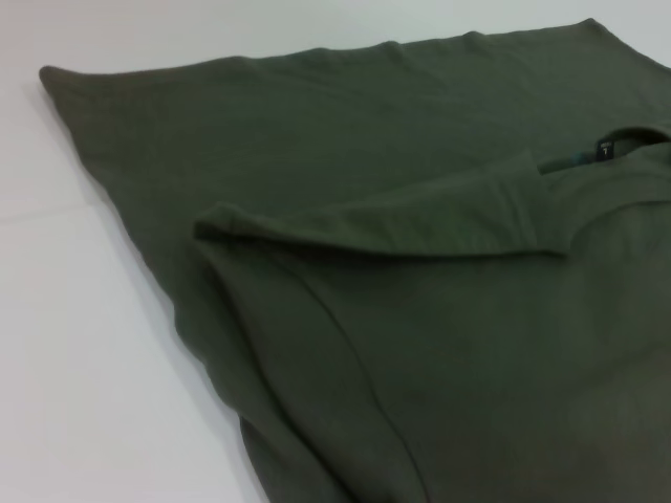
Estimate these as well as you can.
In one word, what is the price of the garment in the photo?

Unknown

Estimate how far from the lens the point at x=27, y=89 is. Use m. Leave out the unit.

0.409

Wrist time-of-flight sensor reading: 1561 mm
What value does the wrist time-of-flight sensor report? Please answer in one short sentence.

The wrist time-of-flight sensor reports 1561 mm.

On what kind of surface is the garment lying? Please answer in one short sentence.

The garment is lying on a plain white surface.

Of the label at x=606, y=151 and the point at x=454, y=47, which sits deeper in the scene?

point at x=454, y=47

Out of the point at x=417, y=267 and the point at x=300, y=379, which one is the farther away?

point at x=417, y=267

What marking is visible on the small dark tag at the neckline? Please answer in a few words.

Small, pale printed lettering

